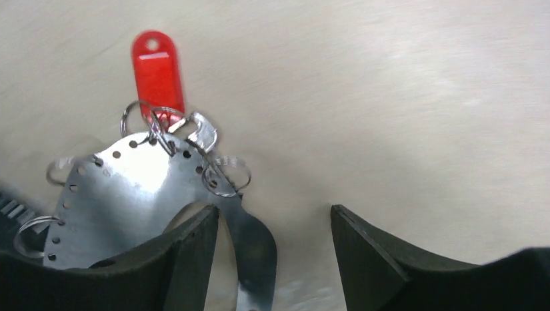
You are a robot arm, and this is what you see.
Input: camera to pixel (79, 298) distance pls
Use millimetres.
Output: That's 48 mm.
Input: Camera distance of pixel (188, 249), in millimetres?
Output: That's 98 mm.
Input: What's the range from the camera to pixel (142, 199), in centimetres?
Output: About 14.9 cm.
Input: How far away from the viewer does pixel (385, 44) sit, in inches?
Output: Its depth is about 5.7 in.
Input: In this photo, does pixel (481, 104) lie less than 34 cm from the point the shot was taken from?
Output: Yes
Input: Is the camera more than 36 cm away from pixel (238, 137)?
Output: No
